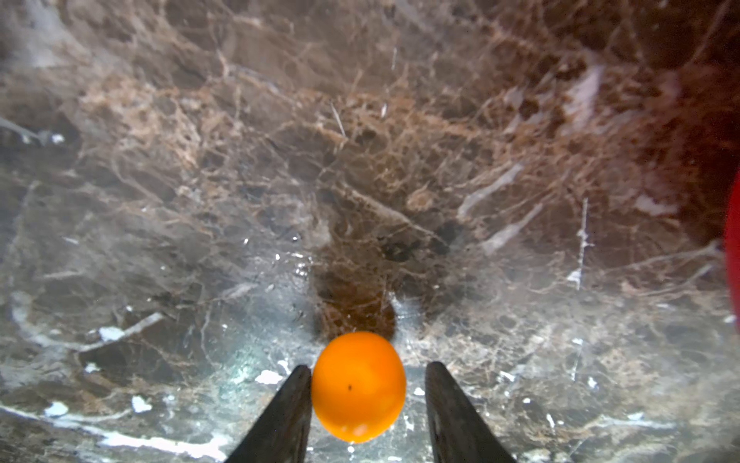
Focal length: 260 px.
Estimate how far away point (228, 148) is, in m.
0.079
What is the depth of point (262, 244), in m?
0.090
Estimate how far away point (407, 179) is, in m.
0.083
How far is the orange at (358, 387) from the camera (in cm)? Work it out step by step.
True size ≈ 3.2 cm
Opposite edges: (311, 387), (405, 387)
Size in pixels = 405 - 311 = 94 px
Distance from the camera = focal length × true size / size in pixels = 260 × 3.2 / 94 = 8.9 cm
